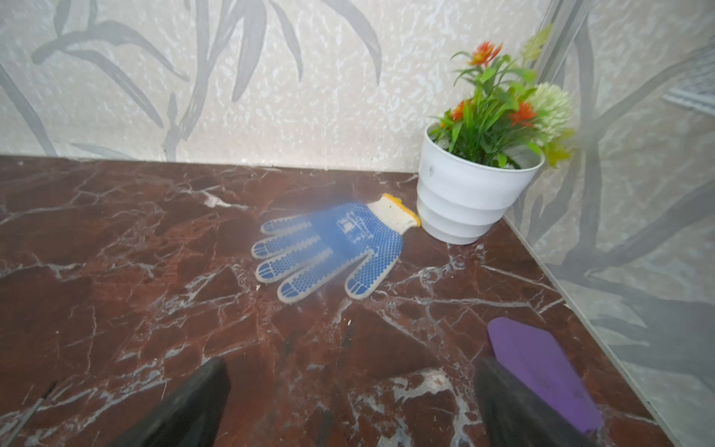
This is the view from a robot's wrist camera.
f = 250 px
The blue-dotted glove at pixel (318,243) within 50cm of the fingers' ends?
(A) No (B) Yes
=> (B)
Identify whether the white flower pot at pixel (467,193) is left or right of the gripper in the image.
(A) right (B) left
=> (A)
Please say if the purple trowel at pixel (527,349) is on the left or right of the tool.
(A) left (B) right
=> (B)
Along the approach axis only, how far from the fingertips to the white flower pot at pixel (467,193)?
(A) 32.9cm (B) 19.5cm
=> (B)
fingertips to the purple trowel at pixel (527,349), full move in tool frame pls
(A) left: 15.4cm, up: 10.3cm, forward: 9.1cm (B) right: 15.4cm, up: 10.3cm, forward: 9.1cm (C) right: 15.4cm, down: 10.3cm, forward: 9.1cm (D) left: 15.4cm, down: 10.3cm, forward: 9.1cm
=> (C)
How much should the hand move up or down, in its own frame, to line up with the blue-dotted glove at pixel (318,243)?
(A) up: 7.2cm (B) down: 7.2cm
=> (B)
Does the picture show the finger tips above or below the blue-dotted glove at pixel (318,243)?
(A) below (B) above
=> (A)
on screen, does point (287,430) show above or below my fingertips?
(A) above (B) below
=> (B)
